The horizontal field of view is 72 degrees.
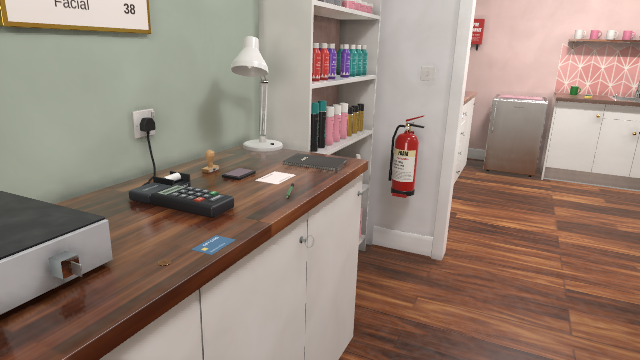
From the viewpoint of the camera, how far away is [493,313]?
93.02 inches

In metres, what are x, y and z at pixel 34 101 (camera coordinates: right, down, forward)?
(-0.709, -0.195, 1.098)

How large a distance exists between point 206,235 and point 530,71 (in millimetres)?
5176

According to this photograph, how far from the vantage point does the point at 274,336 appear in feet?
4.109

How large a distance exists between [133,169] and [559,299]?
236.0 cm

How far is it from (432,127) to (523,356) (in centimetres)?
136.7

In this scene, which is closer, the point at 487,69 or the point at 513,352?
the point at 513,352

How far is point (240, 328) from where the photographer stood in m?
1.074

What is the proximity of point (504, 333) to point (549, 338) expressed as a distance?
0.212 meters

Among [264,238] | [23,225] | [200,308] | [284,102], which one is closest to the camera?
[23,225]

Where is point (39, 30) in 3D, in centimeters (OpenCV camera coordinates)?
(-68.7, -36.6, 108.3)

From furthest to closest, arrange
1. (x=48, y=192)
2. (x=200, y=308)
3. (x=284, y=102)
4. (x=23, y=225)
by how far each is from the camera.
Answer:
1. (x=284, y=102)
2. (x=48, y=192)
3. (x=200, y=308)
4. (x=23, y=225)

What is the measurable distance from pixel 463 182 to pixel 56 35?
422.0cm

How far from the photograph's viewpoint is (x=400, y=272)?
276.6 cm

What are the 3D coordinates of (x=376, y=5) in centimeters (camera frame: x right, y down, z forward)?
(33.1, -102.3, 259.4)

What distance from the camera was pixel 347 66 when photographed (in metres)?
2.375

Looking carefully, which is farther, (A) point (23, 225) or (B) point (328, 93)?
(B) point (328, 93)

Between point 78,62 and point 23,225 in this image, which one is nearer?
point 23,225

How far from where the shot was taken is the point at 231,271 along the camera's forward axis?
100.0cm

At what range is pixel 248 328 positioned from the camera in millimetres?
1110

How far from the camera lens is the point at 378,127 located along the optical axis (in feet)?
9.516

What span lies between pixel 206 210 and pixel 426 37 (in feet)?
6.586

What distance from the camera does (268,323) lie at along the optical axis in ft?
3.958
